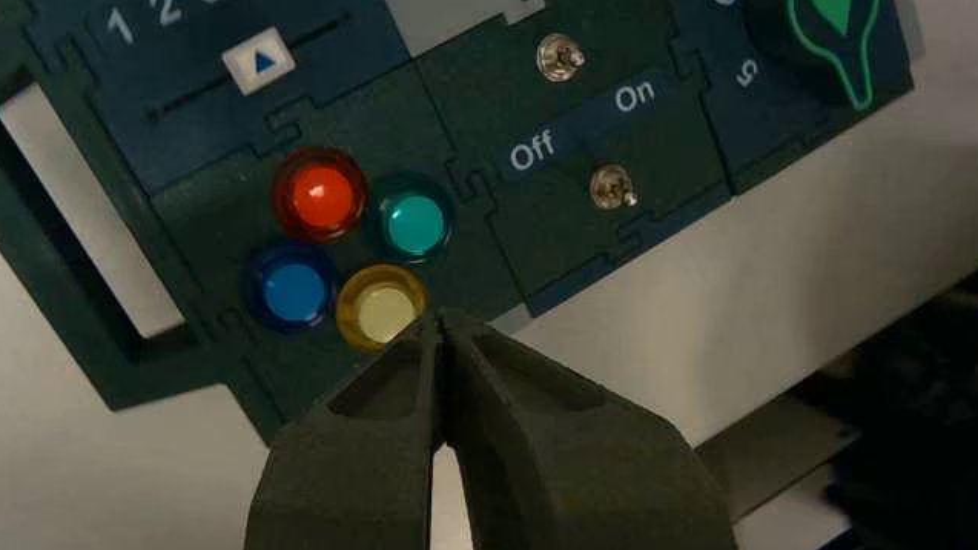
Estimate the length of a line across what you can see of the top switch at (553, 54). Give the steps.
Physical size: about 1.8 cm
Opposite edges: (540, 41), (575, 75)
Apparent size = sqrt((575 - 540)^2 + (75 - 41)^2) = 49 px
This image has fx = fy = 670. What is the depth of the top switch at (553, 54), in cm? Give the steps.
Depth = focal length * physical size / apparent size = 670 * 1.8 / 49 = 24.6 cm
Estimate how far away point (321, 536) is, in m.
0.069
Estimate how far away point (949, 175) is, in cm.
40.8
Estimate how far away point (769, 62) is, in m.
0.264
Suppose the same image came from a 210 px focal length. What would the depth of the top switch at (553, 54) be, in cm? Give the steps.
Depth = focal length * physical size / apparent size = 210 * 1.8 / 49 = 7.7 cm
